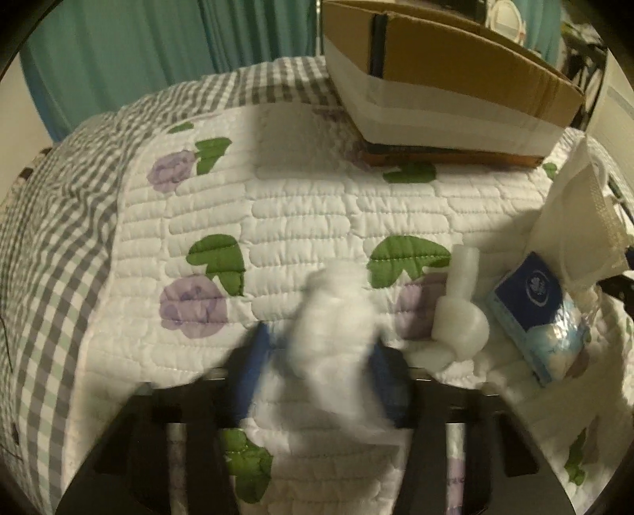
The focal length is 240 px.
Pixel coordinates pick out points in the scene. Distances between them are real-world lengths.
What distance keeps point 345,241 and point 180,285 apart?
0.100 meters

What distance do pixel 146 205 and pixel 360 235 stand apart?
0.157 m

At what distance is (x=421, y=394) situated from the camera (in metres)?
0.067

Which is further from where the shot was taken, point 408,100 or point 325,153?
point 325,153

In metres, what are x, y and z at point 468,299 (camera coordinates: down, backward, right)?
(0.017, -0.110, 0.080)

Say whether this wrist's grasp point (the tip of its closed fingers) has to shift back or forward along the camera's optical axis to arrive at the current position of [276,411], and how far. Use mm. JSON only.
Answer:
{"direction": "back", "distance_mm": 30}

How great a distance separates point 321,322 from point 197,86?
376mm

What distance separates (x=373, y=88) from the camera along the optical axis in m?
0.107

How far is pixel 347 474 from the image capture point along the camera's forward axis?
3.24 inches

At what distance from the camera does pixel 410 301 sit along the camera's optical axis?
121 mm

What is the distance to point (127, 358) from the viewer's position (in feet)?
0.356

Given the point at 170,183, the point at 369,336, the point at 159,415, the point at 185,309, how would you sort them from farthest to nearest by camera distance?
the point at 170,183
the point at 185,309
the point at 369,336
the point at 159,415

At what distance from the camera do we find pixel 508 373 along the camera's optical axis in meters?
0.096

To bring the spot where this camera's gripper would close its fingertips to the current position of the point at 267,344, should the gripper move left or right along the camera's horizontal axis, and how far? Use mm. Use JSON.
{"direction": "left", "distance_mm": 21}

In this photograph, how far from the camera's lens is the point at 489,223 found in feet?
0.445

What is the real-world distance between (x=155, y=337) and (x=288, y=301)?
0.274 feet

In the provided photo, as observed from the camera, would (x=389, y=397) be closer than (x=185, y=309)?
Yes

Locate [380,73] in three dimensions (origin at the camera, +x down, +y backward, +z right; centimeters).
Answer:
(-10.3, -9.6, 3.5)

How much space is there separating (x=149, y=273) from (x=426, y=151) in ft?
0.681

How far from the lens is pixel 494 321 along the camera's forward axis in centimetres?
11.2

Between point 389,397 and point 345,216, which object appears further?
point 345,216

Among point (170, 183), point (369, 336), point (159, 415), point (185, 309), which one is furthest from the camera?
point (170, 183)

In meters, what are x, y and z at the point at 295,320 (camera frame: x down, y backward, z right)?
(0.027, -0.119, -0.009)

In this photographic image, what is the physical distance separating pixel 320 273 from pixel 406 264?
4.7cm

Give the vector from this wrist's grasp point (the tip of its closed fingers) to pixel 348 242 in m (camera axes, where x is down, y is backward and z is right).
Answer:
(-0.048, -0.003, 0.019)

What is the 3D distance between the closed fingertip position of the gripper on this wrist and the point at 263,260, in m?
0.047

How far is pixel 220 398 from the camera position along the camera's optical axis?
0.069 m
